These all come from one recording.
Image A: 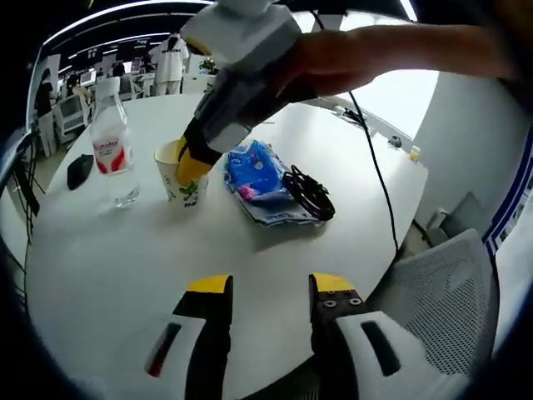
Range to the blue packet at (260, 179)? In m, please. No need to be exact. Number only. 0.28
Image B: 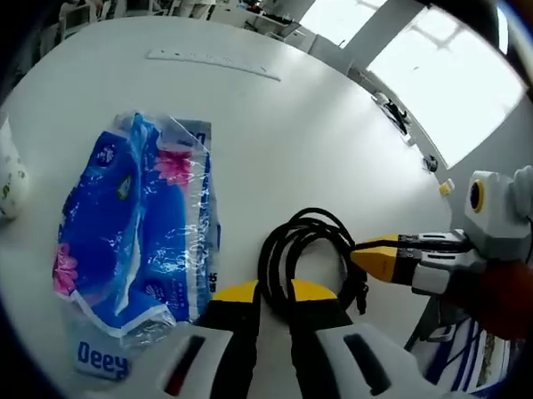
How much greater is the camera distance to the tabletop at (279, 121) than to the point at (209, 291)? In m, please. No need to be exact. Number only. 0.15
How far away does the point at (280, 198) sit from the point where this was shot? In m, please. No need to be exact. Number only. 0.19
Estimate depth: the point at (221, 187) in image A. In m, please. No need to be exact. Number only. 0.28
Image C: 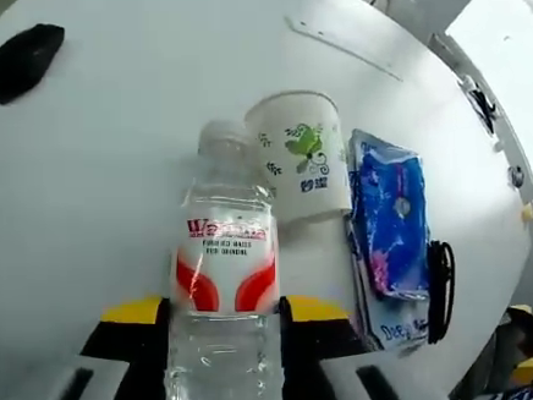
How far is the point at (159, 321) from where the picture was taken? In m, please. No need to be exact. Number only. 0.09
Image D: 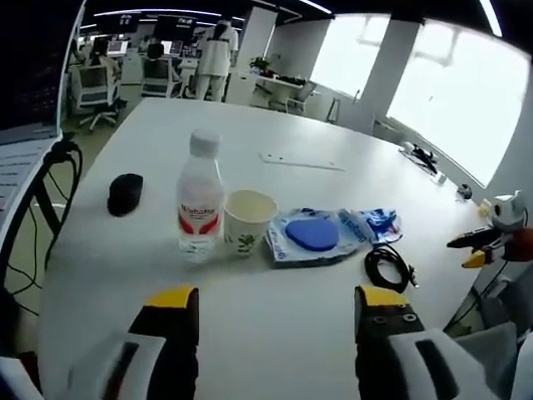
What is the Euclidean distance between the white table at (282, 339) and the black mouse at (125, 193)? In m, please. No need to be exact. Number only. 0.32
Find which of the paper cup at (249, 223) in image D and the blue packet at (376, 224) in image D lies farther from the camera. blue packet
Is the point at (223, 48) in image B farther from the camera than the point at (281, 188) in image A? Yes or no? Yes.
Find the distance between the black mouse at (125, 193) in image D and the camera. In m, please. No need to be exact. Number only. 0.29
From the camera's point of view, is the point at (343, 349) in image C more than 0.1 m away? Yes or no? No.
